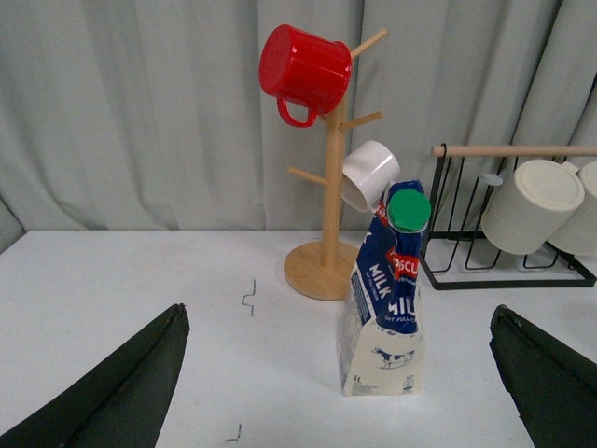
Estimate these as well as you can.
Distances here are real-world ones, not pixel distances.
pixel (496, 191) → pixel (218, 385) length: 40.0 centimeters
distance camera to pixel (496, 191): 46.7 centimeters
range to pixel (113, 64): 46.2 centimeters
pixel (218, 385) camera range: 37.6 centimeters
